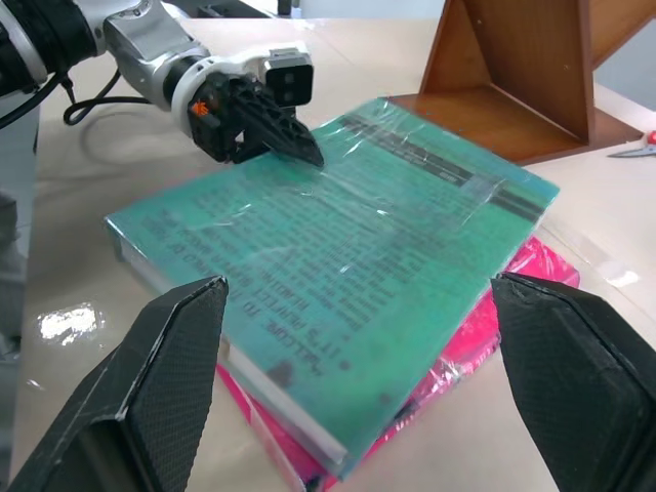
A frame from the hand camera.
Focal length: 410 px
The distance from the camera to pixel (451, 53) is 18.6 inches.
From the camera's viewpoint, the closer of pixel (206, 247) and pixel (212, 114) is pixel (206, 247).
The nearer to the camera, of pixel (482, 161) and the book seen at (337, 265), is the book seen at (337, 265).
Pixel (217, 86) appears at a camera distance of 10.6 inches.
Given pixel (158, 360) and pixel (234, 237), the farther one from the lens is pixel (234, 237).
